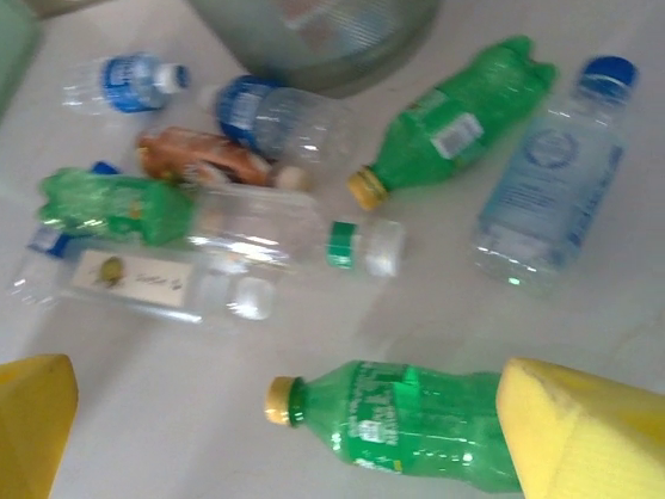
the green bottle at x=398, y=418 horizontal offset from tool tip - 6.2 cm to the right
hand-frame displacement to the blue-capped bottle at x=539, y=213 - 14.8 cm to the right, then 5.1 cm down, then 17.6 cm forward
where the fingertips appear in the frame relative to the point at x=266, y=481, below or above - above
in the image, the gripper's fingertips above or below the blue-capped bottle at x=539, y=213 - below
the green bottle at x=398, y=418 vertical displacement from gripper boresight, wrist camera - 14.3 cm down
